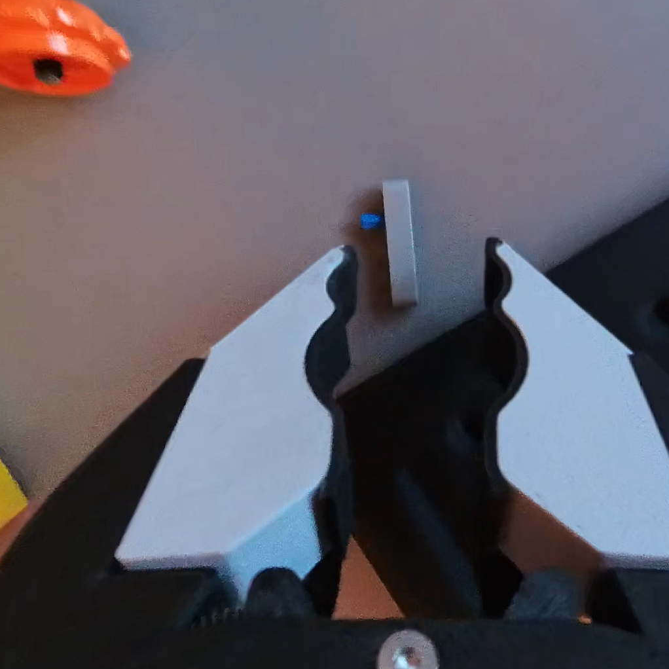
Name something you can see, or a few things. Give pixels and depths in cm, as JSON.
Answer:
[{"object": "orange wheel", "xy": [37, 52], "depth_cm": 14.1}, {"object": "blue pin", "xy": [371, 222], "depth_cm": 16.0}]

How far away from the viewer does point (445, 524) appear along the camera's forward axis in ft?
0.515

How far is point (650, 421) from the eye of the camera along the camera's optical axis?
2.92 inches

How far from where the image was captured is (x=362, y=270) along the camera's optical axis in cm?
17.1

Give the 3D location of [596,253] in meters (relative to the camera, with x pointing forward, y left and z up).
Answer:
(0.147, -0.080, 0.025)

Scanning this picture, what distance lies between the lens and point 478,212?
0.529 ft

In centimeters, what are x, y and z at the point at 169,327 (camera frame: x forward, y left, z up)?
(18.4, 5.1, 0.3)

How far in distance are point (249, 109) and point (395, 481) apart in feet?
0.406

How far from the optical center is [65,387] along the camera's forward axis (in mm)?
193

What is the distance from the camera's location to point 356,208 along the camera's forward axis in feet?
0.551

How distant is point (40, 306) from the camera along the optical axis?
7.47 inches

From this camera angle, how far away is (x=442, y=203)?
16.3 centimetres
